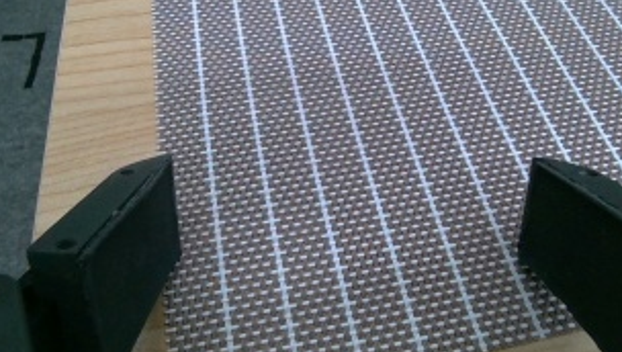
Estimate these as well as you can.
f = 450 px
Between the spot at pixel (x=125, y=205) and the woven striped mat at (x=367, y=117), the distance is 68 mm.
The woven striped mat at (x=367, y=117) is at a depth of 118 mm.
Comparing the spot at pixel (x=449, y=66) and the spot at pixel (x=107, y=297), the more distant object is the spot at pixel (x=449, y=66).
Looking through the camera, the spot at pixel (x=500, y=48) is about 129 mm away.
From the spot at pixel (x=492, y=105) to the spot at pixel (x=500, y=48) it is 22 mm.
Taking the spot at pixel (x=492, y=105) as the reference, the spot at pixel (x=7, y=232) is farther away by 651 mm.
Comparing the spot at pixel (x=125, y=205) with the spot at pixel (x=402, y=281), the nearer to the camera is the spot at pixel (x=125, y=205).
